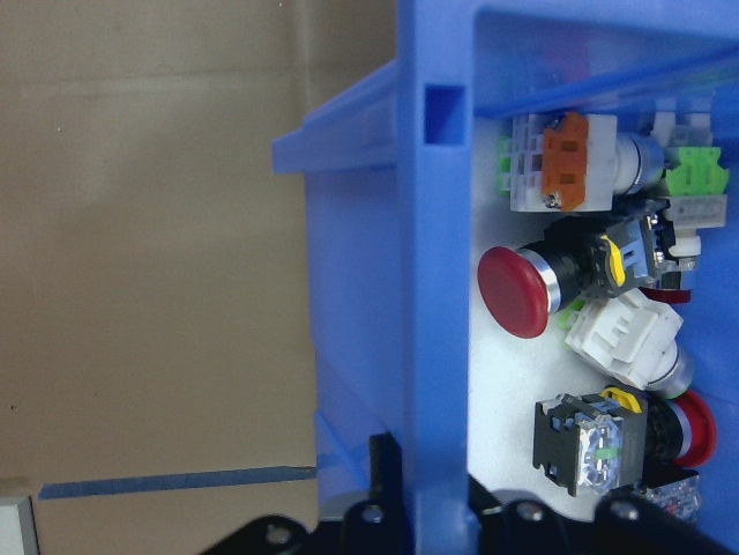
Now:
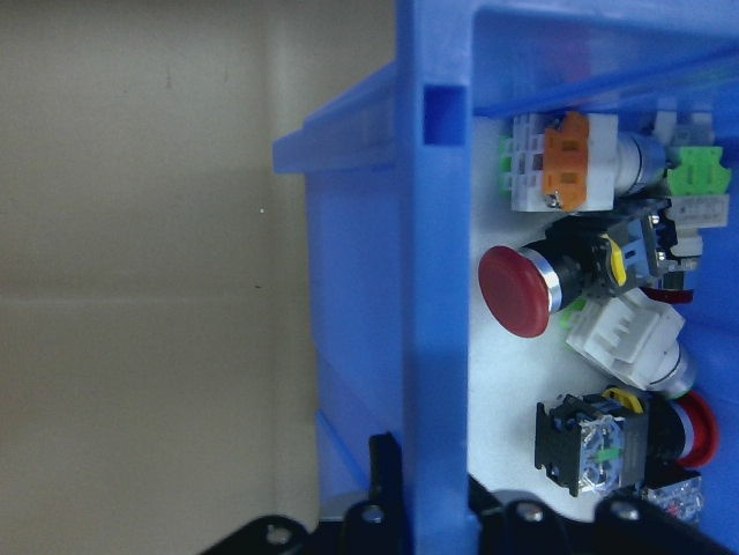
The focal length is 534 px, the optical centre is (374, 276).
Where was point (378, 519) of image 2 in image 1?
on the gripper
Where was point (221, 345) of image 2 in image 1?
[259, 129]
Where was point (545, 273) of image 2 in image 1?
moved
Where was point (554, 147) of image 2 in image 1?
moved
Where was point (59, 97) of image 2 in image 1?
out of view
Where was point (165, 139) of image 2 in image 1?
out of view
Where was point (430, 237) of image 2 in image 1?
moved
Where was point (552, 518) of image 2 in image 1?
on the gripper
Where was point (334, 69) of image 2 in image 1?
out of view
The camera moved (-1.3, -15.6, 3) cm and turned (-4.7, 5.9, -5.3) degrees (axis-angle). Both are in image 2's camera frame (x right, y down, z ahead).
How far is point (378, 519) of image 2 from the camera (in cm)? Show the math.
Same point in image 1: it moves with the camera, so can't triangulate
Estimated depth ≈ 11.1 cm
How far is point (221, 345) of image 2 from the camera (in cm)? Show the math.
Same point in image 1: (259, 129)
Lens distortion: small
Without the rotation = (259, 129) rotated by (4.7, -5.9, 5.3) degrees = (213, 63)
Parallax in y = 63 - 345 = -282 px
Pixels from centre = 63 - 276 = -213 px
Depth = (focal length * move down - pixels from centre * move ahead) / parallax = (534 * (-15.6) - (-213) * 3) / (-282) = (-8330.4 - (-639)) / (-282) = -7691.4 / (-282) = 27.3 cm
